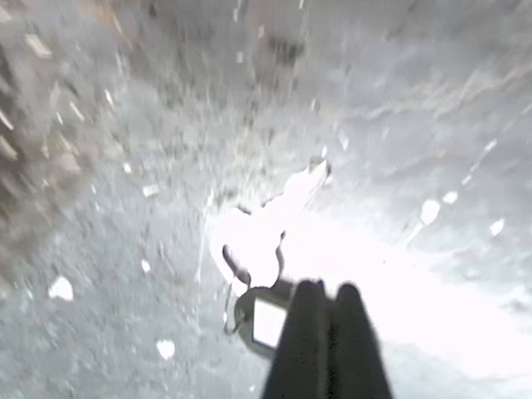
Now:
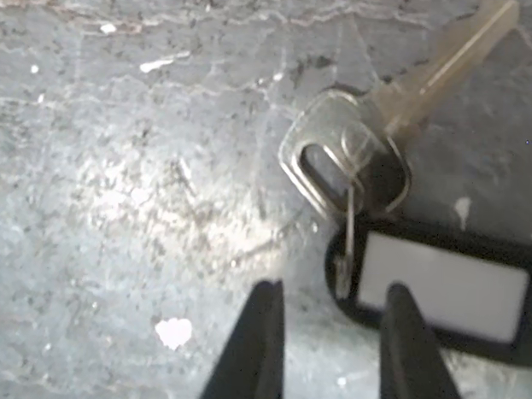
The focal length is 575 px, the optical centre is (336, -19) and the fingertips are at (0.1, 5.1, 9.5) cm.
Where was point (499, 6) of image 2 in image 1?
[318, 167]
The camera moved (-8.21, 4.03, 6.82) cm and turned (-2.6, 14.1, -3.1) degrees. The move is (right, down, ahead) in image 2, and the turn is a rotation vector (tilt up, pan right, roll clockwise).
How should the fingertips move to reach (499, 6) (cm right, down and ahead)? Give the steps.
Same point in image 1: (318, 167)
Lens distortion: small
With the camera's turn undone = (318, 167) rotated by (2.6, -14.1, 3.1) degrees = (164, 140)
Shift in x = 164 − 499 = -335 px
Pixels from centre = 164 − 336 = -172 px
Depth = (focal length × move right − pixels from centre × move ahead) ÷ shift = (575 × (-8.21) − (-172) × 6.82) ÷ (-335) = (-4720.75 − (-1173.04)) ÷ (-335) = -3547.71 ÷ (-335) = 10.6 cm
Right of the camera = (x − centre x) × depth ÷ focal length = (499 − 336) × 10.6 ÷ 575 = 3.0 cm
Down from the camera = (y − centre y) × depth ÷ focal length = (6 − (-19)) × 10.6 ÷ 575 = 0.5 cm
Offset = (right, down, depth) − fingertips = (3.0, 0.5, 10.6) − (0.1, 5.1, 9.5) = (2.9, -4.6, 1.1) cm
Between the fingers? no
